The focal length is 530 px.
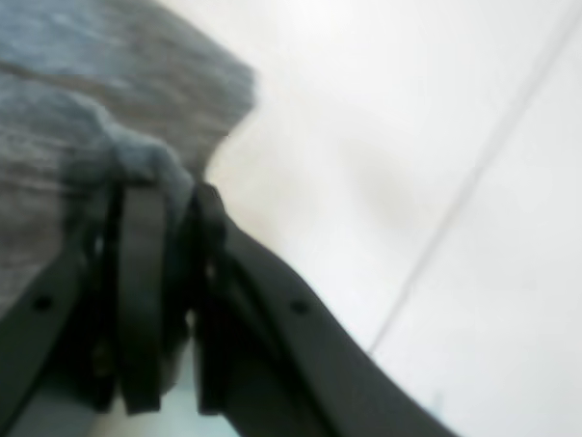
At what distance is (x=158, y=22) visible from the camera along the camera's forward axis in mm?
138

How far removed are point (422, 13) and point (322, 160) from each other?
1.69 inches

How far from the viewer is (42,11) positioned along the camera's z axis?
0.127m

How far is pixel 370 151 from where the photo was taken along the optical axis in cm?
15.3

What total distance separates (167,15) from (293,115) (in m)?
0.042

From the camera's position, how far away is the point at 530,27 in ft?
0.509

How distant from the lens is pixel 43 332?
7.1 cm

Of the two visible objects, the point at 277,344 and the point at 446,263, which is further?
the point at 446,263

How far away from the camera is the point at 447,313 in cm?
16.4

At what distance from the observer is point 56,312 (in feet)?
0.248

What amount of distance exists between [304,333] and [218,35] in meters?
0.092

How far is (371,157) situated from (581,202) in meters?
0.059

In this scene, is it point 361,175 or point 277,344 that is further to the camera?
point 361,175

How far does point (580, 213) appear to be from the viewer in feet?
0.546

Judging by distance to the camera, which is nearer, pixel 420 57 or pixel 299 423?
pixel 299 423

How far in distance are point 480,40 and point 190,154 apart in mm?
79

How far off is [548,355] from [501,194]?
51 mm

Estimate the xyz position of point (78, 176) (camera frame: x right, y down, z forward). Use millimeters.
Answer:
(-54, -11, 128)

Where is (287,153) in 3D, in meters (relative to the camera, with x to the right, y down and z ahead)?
(-0.002, -0.017, 0.149)

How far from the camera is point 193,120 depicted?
0.468 feet

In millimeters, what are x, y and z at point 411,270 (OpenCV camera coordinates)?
(33, 15, 161)
